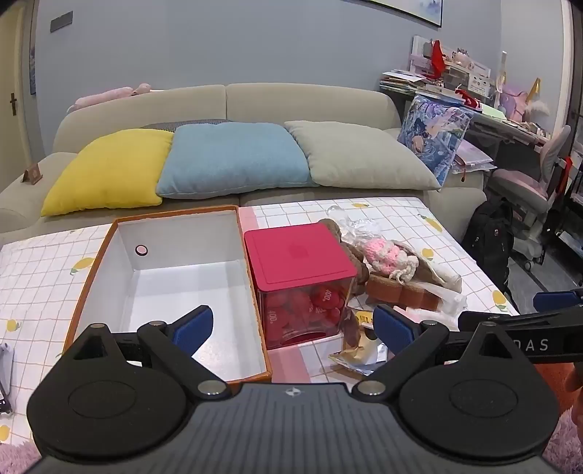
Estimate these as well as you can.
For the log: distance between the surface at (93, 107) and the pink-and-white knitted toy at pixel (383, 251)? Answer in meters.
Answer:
The distance is about 1.506 meters.
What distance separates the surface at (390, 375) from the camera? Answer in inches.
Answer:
Close to 2.5 inches.
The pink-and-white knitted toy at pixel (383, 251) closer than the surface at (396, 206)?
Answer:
yes
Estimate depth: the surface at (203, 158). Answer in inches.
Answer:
Its depth is about 26.5 inches.
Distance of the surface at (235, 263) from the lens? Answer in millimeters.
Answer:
It's roughly 479 millimeters from the lens.
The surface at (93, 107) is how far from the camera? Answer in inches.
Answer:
The depth is 39.2 inches.
